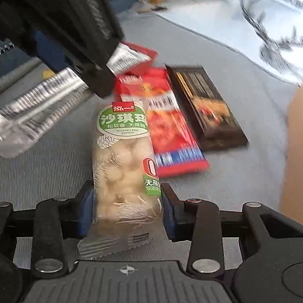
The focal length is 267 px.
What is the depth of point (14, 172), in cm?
19.0
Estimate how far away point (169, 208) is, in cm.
10.1
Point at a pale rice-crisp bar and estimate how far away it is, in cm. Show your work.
Position in the image: (123, 168)
Opposite edges: (93, 177), (159, 186)
Size in the image = √((159 - 93)² + (186 - 177)²) = 67 px
Real size ≈ 3.3 cm
Depth = focal length × real size / size in the image = 267 × 3.3 / 67 = 13.2 cm
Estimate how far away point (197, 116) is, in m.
0.243
